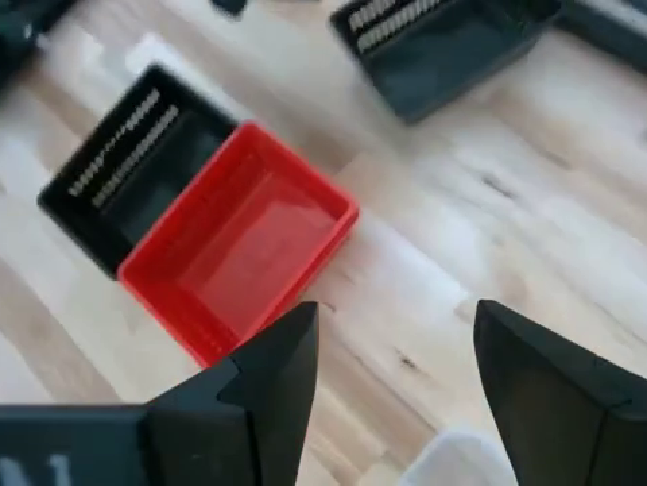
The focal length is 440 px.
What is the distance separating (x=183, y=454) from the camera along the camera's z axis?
0.05m

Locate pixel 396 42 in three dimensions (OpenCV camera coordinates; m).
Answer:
(0.068, -0.185, 0.401)

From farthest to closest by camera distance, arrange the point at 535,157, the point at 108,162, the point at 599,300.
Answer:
the point at 108,162, the point at 535,157, the point at 599,300

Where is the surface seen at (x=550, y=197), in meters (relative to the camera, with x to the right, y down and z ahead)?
(0.182, -0.036, 0.338)

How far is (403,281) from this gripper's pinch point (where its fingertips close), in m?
0.25

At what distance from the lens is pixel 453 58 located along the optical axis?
0.38 metres

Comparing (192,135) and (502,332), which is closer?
(502,332)

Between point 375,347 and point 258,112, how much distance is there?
0.794 feet

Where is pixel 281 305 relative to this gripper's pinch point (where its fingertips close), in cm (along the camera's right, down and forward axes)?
(-4.9, 2.6, 21.0)

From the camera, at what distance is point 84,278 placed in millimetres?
428

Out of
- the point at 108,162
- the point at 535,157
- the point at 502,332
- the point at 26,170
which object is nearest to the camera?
the point at 502,332

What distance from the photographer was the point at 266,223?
1.257 feet

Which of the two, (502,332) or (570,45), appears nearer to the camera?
(502,332)

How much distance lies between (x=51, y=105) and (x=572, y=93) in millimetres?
516

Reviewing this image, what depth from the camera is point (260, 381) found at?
69 mm

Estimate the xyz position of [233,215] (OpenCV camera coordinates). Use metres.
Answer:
(-0.077, -0.024, 0.389)

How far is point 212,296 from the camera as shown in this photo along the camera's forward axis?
14.87 inches

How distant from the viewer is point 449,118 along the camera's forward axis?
373mm

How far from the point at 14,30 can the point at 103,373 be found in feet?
1.24

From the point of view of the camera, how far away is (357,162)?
385 mm

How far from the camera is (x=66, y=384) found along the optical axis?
1.333 ft

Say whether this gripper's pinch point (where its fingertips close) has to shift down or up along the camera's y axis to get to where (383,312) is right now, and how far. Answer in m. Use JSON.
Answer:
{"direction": "down", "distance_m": 0.036}

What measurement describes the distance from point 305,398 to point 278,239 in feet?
0.95

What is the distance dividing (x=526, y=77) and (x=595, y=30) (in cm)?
6.4

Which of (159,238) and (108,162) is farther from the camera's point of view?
(108,162)

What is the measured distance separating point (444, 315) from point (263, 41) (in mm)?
315

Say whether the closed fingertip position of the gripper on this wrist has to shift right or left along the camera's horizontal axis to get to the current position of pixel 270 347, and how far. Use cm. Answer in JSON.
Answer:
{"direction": "left", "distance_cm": 2.8}
